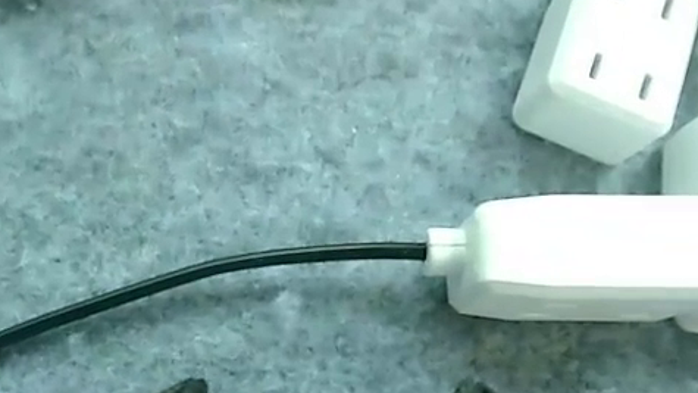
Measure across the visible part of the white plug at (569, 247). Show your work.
Physical size ≈ 2.6 cm
Opposite edges: (569, 319), (570, 194)
Size in pixels = √((570 − 569)² + (319 − 194)²) = 125 px
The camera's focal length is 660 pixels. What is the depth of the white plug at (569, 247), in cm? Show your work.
Distance from the camera = focal length × physical size ÷ size in pixels = 660 × 2.6 ÷ 125 = 13.7 cm
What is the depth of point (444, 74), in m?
0.165
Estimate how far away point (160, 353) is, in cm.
14.6
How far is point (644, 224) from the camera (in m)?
0.131
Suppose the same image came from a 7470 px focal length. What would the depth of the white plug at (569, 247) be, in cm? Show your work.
Distance from the camera = focal length × physical size ÷ size in pixels = 7470 × 2.6 ÷ 125 = 155.4 cm
